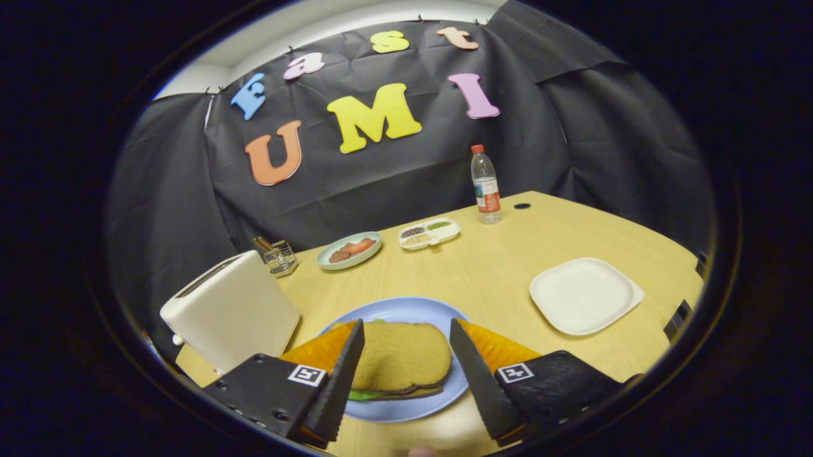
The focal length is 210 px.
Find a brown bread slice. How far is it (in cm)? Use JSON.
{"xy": [399, 355], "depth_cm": 15.5}
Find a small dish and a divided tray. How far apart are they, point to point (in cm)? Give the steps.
Small dish: at (349, 251), depth ≈ 56.7 cm
Divided tray: at (429, 233), depth ≈ 54.3 cm
Difference in the image plane ≈ 23.3 cm
Depth difference = 56.7 - 54.3 = 2.4 cm
Distance = sqrt(difference in the image plane^2 + depth difference^2) = sqrt(23.3^2 + 2.4^2) = 23.4 cm
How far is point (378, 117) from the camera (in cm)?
72.8
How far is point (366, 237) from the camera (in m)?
0.638
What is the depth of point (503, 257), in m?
0.357
